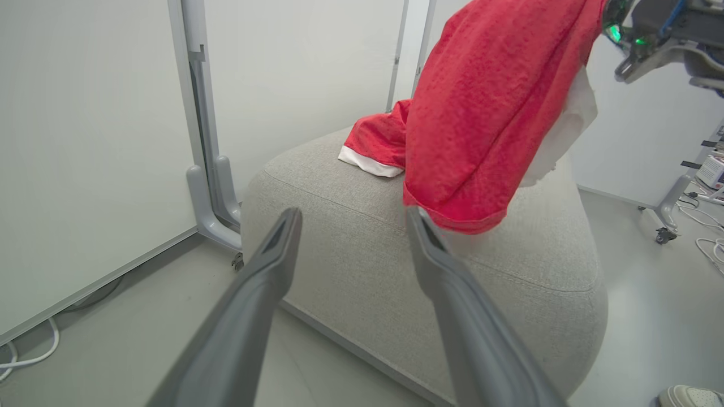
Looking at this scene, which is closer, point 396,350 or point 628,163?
point 396,350

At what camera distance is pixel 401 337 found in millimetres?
380

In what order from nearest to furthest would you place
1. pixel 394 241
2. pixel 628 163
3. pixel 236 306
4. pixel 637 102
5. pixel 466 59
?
pixel 236 306, pixel 466 59, pixel 394 241, pixel 637 102, pixel 628 163

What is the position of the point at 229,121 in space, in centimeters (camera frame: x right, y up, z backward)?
(-33.7, 18.9, -70.1)

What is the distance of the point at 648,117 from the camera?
1.04m

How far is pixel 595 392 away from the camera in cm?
51.1

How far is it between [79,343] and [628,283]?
1.38 m

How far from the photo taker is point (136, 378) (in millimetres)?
457

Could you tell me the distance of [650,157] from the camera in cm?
110.0

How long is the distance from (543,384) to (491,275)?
0.954 feet

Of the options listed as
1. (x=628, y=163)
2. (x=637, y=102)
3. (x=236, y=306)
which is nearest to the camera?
(x=236, y=306)

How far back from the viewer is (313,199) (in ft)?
1.35

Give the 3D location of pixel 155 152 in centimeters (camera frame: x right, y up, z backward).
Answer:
(-42.8, 8.9, -56.2)

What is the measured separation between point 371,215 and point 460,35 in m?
0.23

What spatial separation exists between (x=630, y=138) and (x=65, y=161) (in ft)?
5.74

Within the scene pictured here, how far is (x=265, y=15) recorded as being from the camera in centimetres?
68.1

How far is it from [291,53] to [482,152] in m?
0.73

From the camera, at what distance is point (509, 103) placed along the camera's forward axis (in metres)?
0.23

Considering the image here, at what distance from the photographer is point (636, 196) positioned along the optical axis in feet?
3.91

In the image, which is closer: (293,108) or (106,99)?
(106,99)

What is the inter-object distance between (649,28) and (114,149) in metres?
0.71

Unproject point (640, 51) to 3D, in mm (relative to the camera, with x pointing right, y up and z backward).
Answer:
(181, 93, -168)

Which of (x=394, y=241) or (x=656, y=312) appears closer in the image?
(x=394, y=241)
